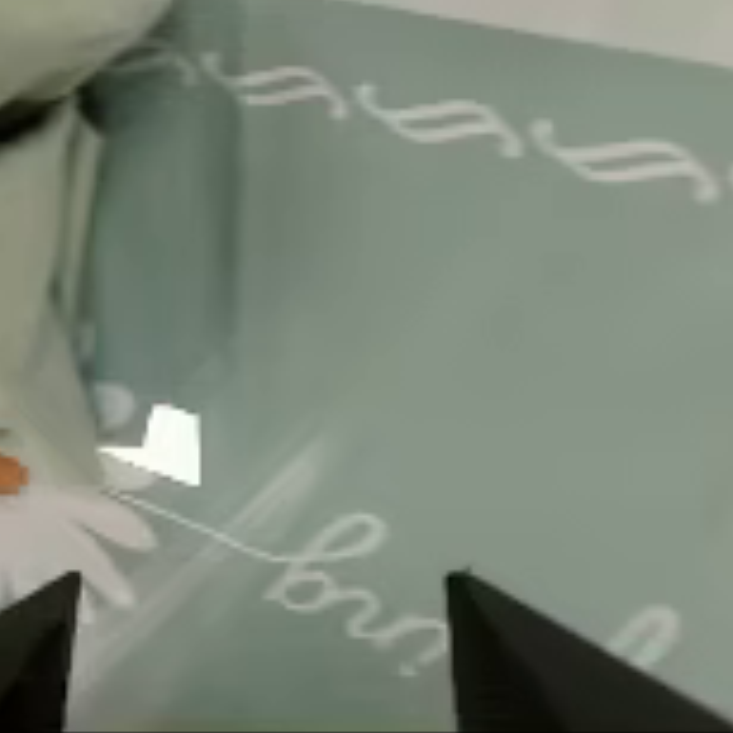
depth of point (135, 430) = 27 cm.
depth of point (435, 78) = 21 cm.
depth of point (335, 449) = 25 cm.
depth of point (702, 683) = 23 cm.
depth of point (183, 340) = 26 cm.
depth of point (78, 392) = 27 cm.
